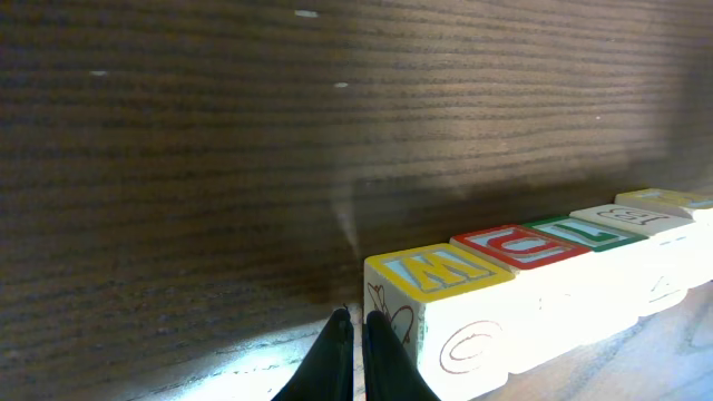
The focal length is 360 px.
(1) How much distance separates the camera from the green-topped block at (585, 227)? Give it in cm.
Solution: 12.4 centimeters
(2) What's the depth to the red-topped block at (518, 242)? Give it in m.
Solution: 0.111 meters
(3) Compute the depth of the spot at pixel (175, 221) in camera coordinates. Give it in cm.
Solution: 7.9 centimeters
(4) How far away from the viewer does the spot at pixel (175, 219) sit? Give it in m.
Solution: 0.079 meters
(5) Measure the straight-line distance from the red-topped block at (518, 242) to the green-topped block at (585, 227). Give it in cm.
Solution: 3.2 centimeters
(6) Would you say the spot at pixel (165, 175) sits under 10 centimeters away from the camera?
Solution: yes
